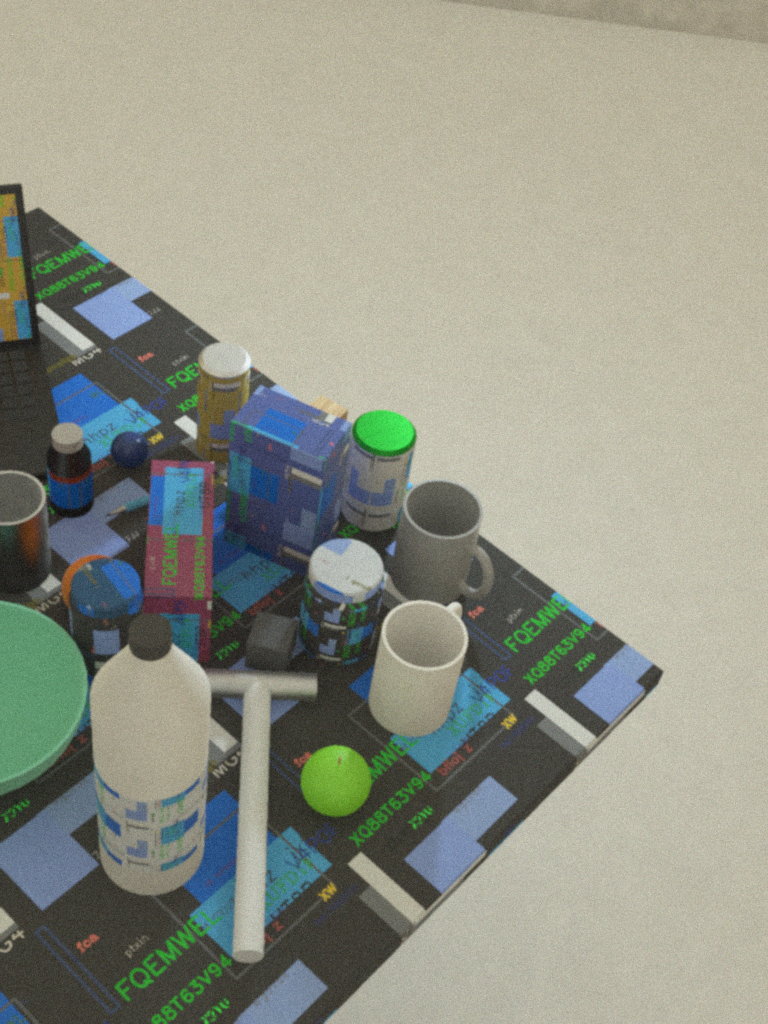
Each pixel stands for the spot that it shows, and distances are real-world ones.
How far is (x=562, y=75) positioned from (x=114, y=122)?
116.5 centimetres

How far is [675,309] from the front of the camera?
9.732 ft

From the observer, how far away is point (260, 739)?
1248mm

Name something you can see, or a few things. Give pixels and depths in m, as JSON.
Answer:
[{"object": "mug", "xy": [436, 556], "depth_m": 1.348}]

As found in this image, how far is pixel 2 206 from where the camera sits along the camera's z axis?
4.871 feet

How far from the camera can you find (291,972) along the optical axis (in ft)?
3.716

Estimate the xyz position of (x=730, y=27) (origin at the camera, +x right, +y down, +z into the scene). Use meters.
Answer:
(0.944, -1.320, 3.771)

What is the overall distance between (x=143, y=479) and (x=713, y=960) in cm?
111.0

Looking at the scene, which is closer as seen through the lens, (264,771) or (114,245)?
(264,771)

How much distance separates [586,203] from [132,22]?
1.250m

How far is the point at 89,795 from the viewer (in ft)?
3.995

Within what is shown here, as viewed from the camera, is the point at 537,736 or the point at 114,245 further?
the point at 114,245

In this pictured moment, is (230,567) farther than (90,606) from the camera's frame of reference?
Yes

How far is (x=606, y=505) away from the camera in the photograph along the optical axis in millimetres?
2552

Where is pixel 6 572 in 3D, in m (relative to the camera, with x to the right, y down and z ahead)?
(-0.362, 0.058, 1.328)

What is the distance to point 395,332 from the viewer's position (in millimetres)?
2806

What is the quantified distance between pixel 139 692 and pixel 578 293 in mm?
2156

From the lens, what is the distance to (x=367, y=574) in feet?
4.195
